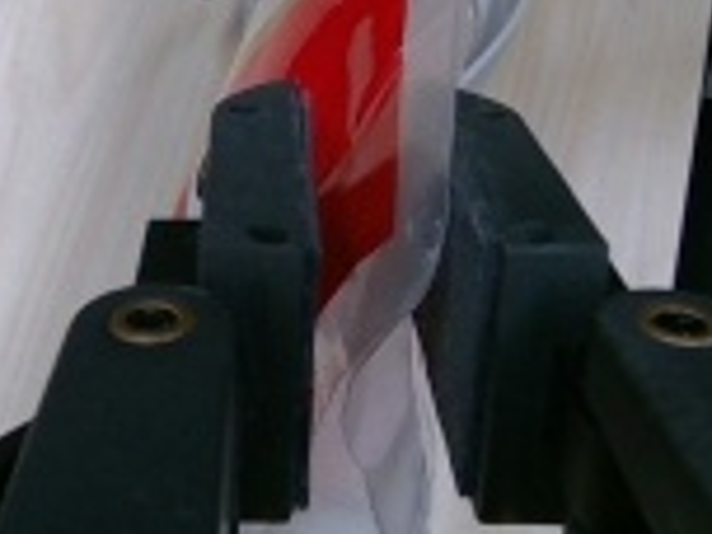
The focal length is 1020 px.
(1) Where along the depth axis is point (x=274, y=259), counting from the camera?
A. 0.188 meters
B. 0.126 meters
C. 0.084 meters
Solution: C
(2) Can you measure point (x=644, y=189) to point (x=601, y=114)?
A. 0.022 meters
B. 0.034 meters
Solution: B
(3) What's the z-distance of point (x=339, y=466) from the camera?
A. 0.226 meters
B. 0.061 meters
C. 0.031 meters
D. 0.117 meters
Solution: D
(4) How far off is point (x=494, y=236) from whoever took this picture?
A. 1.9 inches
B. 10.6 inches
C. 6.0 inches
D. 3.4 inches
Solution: D
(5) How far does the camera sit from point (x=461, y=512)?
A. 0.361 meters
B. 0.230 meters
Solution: A
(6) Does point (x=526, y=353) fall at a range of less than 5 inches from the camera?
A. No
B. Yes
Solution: B
